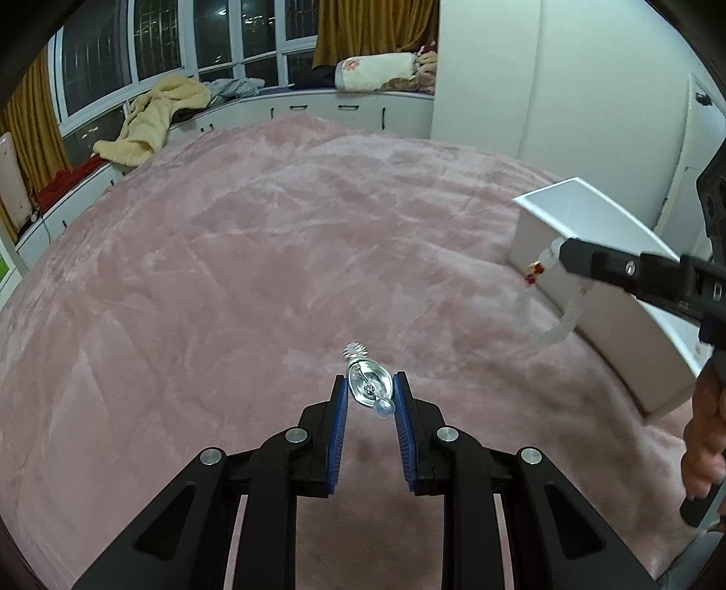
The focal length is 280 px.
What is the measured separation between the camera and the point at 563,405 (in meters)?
0.194

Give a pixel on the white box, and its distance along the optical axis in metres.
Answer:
(590, 213), 0.293 metres

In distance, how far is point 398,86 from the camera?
109.3 centimetres

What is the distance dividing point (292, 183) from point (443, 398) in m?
0.391

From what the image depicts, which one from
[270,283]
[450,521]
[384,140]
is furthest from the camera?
[384,140]

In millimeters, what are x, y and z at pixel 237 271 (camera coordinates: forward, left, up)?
(289, 144, 46)

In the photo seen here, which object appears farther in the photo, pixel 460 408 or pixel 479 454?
pixel 460 408

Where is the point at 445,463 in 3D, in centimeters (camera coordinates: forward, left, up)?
(7.0, -2.3, -4.4)

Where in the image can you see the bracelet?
[561, 327]

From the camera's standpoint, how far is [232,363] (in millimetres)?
226

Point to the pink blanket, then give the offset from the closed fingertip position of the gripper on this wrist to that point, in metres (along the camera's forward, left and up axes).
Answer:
(254, 254), offset (0.176, 0.131, 0.103)

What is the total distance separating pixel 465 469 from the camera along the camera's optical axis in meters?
0.063

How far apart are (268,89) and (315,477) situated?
2.371 meters

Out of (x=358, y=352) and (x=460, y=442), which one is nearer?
(x=460, y=442)

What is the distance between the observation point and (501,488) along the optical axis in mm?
64

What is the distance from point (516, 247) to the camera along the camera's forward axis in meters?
0.304

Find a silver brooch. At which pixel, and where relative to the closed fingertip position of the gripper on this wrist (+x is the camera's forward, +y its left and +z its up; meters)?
(369, 386), offset (-0.015, -0.002, 0.004)

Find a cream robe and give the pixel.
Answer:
[150, 123]

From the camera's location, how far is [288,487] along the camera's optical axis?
2.32 inches

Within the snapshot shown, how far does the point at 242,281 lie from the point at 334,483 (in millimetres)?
260

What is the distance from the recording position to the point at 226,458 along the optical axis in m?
0.066

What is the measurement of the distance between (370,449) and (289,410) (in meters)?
0.070
